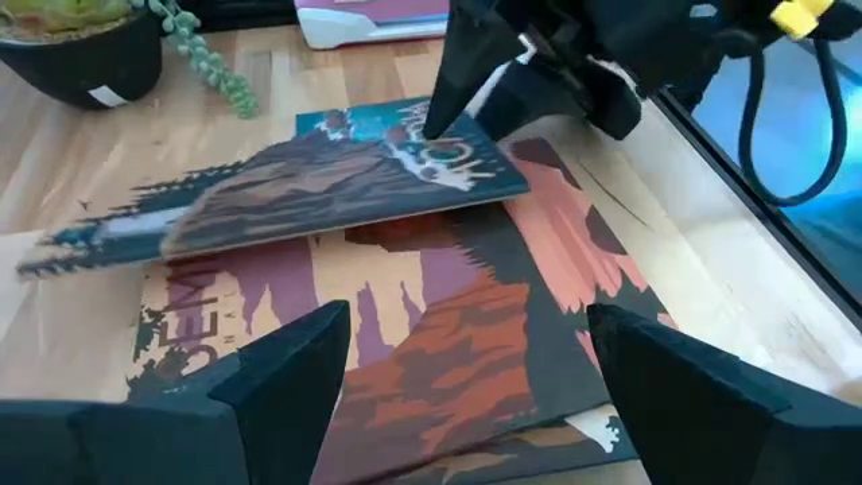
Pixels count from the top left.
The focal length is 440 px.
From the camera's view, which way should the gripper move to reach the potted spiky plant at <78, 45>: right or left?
left
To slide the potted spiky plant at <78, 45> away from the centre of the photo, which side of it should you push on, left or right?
right
